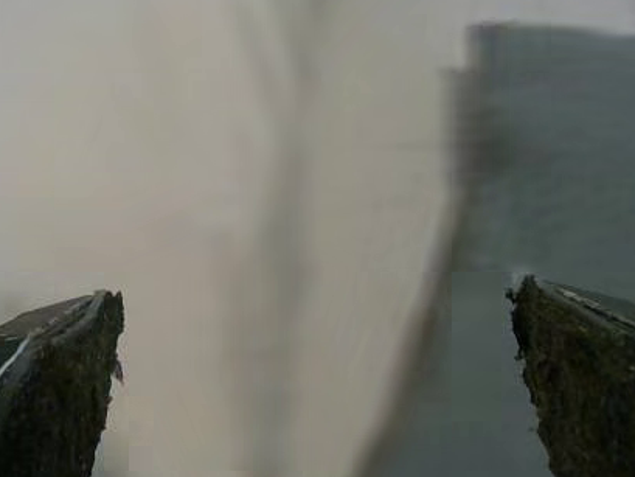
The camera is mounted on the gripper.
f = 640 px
Between the surface at (392, 282) and the grey pillow at (595, 171), the one closer to the camera is the grey pillow at (595, 171).
From the viewpoint of this photo, the surface at (215, 17) is 32.3 centimetres away.
The z-distance from the camera to the surface at (410, 266) is 40.7 centimetres.
